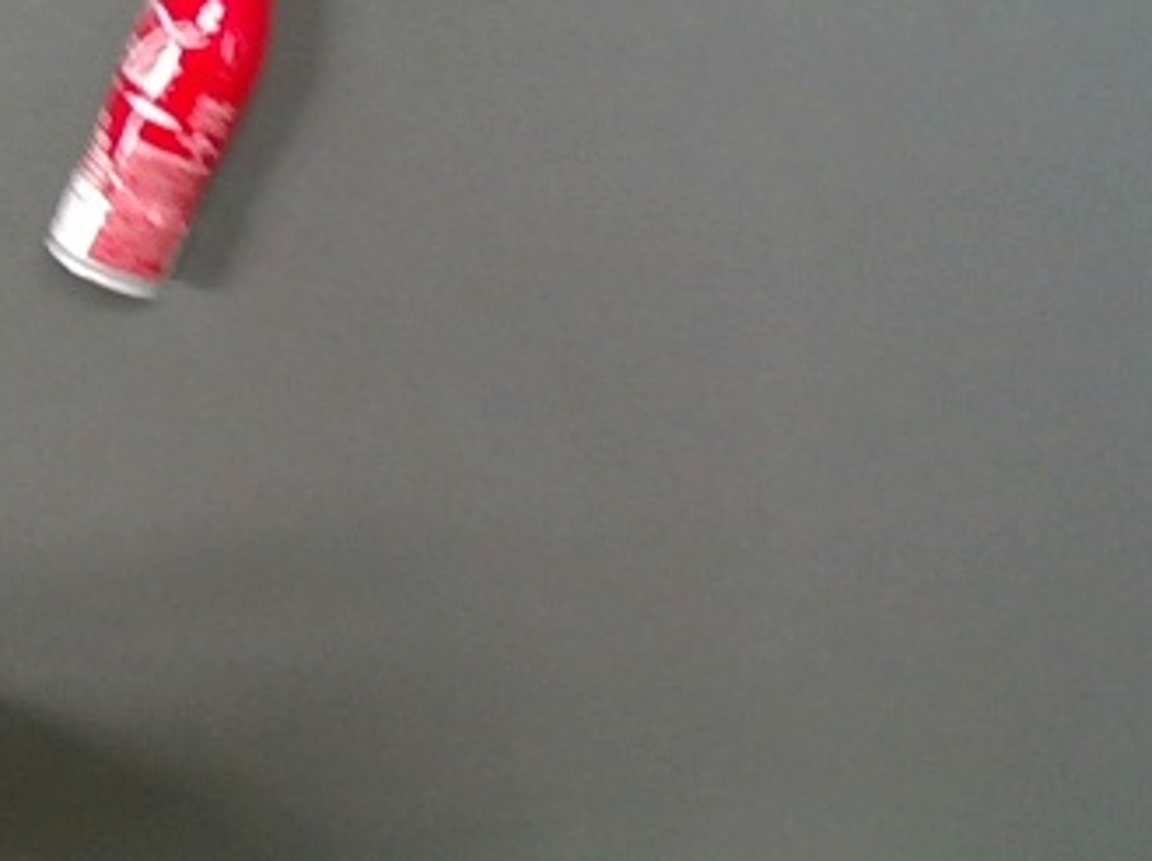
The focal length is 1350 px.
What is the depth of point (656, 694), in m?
0.666
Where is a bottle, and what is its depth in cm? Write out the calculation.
Location: (187, 82)
Opposite edges: (127, 43), (246, 95)
Size in pixels = √((246 - 127)² + (95 - 43)²) = 130 px
Actual size ≈ 5.1 cm
Depth = focal length × actual size / size in pixels = 1350 × 5.1 / 130 = 53.0 cm
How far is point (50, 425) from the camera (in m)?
0.640
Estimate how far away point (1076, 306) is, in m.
0.601
